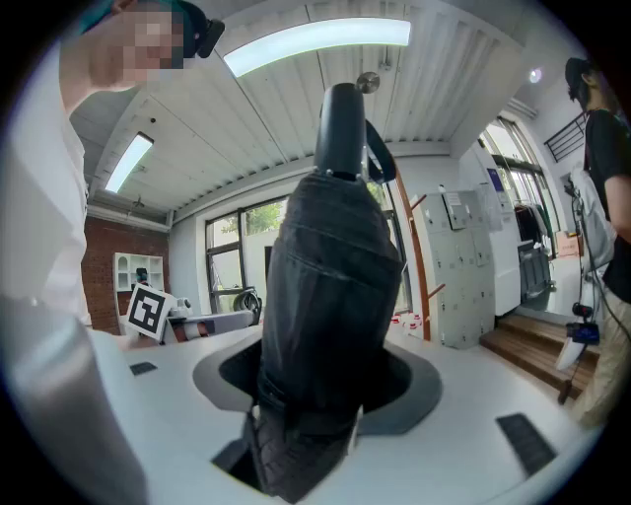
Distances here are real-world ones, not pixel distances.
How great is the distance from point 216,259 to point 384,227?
341.7cm

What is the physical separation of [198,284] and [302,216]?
3323 millimetres

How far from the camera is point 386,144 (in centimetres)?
187.5

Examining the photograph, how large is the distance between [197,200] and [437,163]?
14.624 ft

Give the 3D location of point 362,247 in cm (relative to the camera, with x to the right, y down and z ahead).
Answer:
(1.9, -0.2, 6.2)

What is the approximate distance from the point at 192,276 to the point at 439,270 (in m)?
3.906

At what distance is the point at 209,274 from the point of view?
267.7cm

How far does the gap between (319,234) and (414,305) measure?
2416mm

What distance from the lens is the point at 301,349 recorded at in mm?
62

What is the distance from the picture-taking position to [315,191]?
63 millimetres

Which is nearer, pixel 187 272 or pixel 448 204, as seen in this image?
pixel 448 204

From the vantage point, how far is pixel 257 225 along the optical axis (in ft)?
8.522

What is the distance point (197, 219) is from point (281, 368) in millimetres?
3584

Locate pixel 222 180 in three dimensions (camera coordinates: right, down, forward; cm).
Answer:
(-164.8, -124.6, 218.7)

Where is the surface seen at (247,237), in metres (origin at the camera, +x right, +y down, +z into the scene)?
(-1.285, -0.286, 2.611)

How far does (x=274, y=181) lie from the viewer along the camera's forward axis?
223.9cm

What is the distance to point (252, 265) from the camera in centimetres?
253.6

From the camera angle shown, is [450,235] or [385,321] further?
[450,235]

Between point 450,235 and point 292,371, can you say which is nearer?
point 292,371

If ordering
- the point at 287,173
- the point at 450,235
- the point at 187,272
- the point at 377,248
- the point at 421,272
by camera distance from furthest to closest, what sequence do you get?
1. the point at 187,272
2. the point at 287,173
3. the point at 450,235
4. the point at 421,272
5. the point at 377,248

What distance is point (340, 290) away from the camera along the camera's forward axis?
0.061 m

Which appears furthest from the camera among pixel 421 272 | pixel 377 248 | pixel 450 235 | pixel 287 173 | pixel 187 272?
pixel 187 272

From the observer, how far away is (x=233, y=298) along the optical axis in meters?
2.642
